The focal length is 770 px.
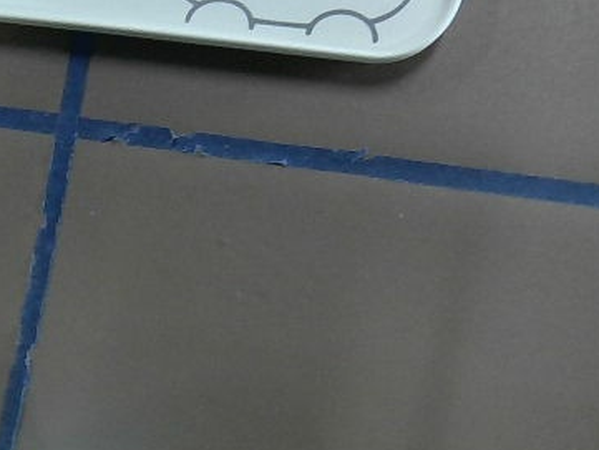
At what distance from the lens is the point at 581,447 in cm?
31.2

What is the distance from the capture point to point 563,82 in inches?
13.12

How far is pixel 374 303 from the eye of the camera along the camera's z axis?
324 mm

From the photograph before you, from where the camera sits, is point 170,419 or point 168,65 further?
point 168,65

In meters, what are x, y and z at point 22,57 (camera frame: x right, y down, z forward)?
(-0.127, -0.077, 0.348)

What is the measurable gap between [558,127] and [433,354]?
108 millimetres

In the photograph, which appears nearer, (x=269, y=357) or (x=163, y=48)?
(x=269, y=357)

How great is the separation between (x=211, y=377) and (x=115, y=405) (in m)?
0.044

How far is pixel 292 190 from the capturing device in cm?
33.3

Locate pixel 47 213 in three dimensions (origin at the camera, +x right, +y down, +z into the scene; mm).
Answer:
(-113, -5, 337)

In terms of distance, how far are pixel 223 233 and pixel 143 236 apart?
0.116ft

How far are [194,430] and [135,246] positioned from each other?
0.084 m

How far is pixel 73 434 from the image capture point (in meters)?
0.323

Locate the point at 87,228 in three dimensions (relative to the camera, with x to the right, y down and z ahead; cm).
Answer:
(-9.4, 0.1, 33.5)

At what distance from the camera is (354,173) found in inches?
13.09

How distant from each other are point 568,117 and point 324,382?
0.151 metres

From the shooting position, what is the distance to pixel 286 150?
1.100ft

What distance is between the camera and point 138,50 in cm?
34.6

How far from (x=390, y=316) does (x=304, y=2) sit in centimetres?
14.2

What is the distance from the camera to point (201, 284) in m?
0.329
